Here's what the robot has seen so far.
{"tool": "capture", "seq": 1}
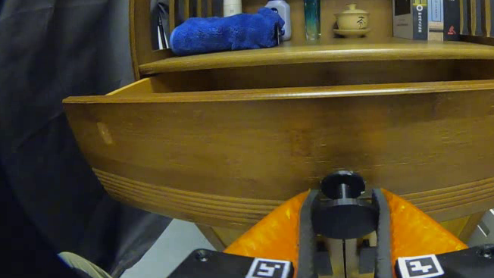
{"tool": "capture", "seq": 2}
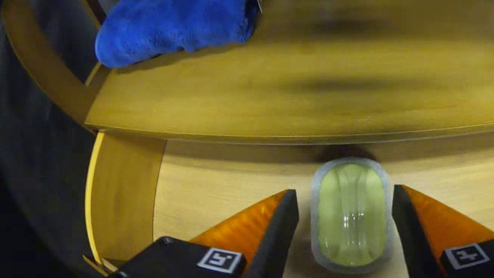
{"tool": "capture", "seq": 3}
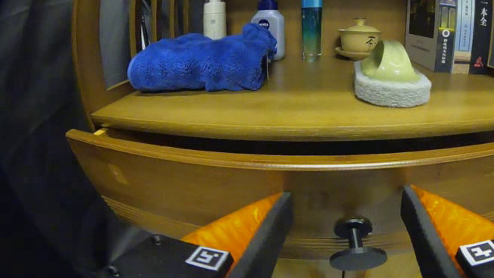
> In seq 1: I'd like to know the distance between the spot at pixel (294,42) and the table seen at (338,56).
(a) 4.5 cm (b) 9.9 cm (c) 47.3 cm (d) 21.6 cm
(d) 21.6 cm
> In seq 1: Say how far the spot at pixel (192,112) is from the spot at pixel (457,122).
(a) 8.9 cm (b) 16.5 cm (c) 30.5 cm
(b) 16.5 cm
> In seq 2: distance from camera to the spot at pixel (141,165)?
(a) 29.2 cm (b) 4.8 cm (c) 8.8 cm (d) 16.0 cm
(a) 29.2 cm
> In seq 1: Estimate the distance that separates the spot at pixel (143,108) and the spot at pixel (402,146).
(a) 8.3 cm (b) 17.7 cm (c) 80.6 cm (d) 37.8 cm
(b) 17.7 cm
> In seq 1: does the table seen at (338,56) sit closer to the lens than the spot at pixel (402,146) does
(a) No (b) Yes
(a) No
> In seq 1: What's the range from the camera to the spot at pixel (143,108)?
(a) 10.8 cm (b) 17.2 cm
(b) 17.2 cm
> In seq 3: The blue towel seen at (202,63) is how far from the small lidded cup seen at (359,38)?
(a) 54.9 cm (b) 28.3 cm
(b) 28.3 cm
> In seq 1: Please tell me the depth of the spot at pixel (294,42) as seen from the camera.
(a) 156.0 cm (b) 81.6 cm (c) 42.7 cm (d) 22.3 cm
(c) 42.7 cm
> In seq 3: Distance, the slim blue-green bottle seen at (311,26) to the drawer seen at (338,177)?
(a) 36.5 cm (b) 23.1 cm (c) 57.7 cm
(a) 36.5 cm
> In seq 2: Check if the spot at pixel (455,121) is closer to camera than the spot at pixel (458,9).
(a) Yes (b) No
(a) Yes
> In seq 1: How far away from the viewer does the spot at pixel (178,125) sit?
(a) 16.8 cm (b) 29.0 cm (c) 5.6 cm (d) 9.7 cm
(a) 16.8 cm
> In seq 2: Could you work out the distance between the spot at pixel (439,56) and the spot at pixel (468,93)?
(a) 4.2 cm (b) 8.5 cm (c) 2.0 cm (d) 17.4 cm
(a) 4.2 cm
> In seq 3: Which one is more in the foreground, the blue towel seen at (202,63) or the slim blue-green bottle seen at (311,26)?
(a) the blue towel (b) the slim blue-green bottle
(a) the blue towel
